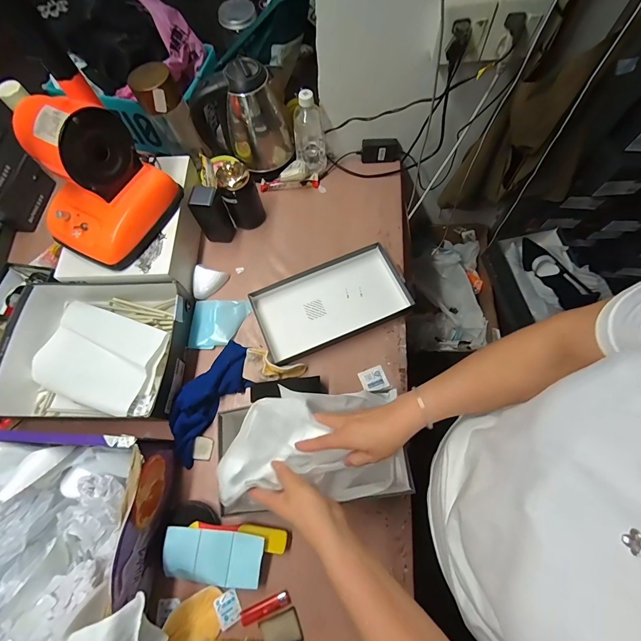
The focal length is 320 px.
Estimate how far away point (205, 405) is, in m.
0.594
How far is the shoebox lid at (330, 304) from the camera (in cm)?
67.6
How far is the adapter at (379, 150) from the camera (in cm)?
79.7
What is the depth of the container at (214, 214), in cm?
69.8
